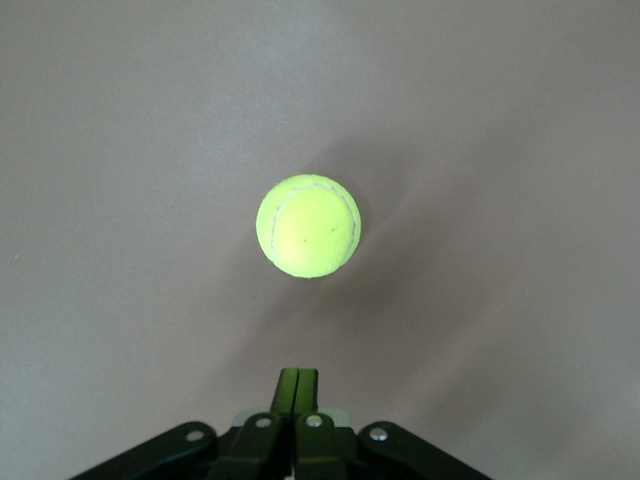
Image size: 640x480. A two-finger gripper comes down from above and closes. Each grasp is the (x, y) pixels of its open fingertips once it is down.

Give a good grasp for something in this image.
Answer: [[243, 235], [373, 212]]

